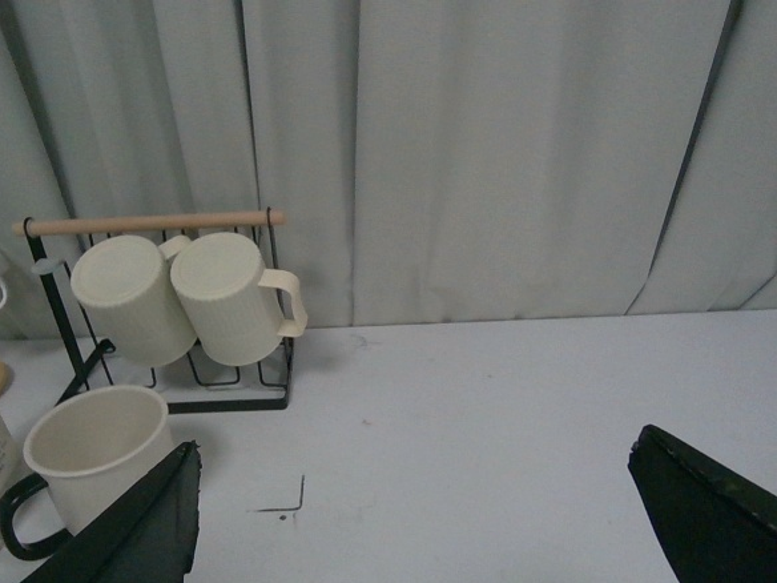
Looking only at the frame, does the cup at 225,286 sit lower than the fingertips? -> no
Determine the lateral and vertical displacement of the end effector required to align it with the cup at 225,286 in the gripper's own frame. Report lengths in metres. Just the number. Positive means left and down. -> +0.109, +0.114
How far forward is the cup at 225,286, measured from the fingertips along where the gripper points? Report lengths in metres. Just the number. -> 0.303
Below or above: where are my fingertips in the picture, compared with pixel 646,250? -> below
